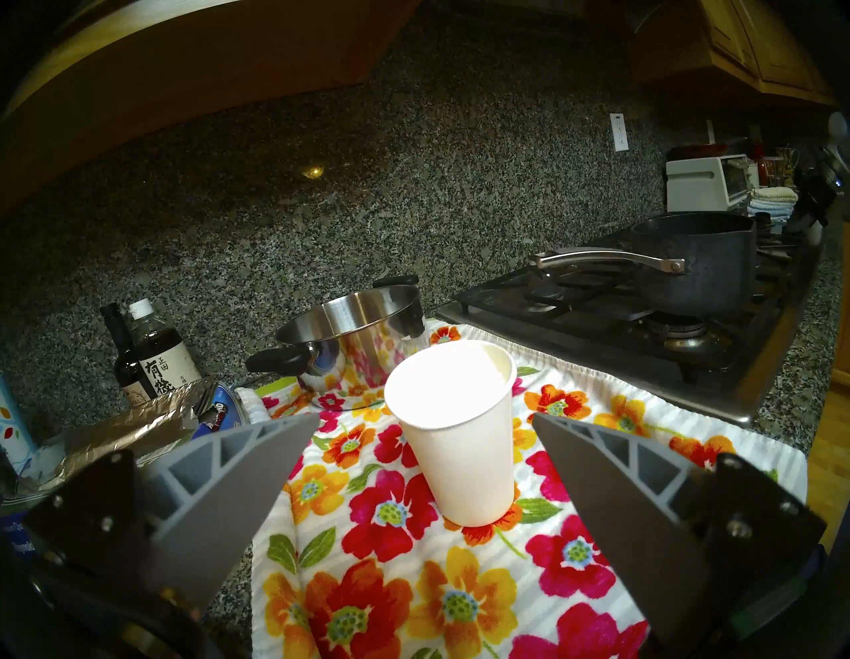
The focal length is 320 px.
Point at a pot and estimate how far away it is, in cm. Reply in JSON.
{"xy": [343, 348], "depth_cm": 33.7}
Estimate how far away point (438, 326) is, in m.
0.547
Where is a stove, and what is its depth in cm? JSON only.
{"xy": [582, 314], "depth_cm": 43.7}
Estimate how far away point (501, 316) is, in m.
0.518
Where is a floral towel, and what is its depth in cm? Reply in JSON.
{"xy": [361, 573], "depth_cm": 19.5}
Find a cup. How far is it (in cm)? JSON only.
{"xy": [447, 394], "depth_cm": 22.9}
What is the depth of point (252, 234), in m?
0.520
